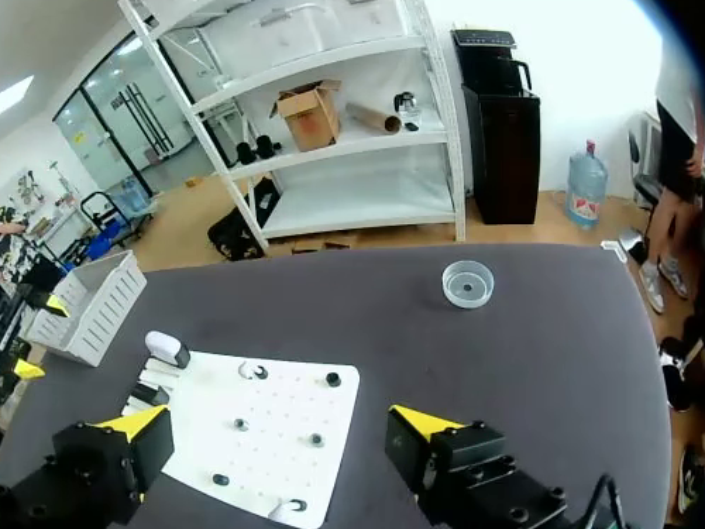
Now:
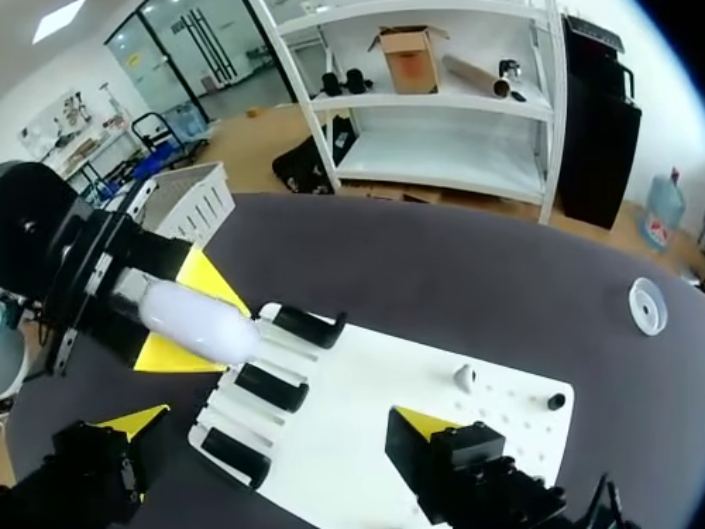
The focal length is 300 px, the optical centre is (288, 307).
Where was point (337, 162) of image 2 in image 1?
[262, 224]
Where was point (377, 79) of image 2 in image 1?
[283, 141]
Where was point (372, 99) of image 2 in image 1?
[280, 161]
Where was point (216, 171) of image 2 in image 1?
[128, 257]
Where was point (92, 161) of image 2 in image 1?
[47, 241]
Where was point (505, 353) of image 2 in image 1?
[301, 354]
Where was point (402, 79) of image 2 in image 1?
[303, 138]
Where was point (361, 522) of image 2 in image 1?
[203, 476]
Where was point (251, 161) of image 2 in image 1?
[191, 232]
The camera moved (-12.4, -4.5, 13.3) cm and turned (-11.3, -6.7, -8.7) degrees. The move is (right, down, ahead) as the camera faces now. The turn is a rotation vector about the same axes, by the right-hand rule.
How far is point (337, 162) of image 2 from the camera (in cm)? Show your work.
Same point in image 1: (262, 224)
Lens distortion: too large to triangulate
Depth ~ 150.1 cm
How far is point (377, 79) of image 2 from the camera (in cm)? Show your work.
Same point in image 1: (283, 141)
Lens distortion: too large to triangulate
Depth ~ 107.0 cm
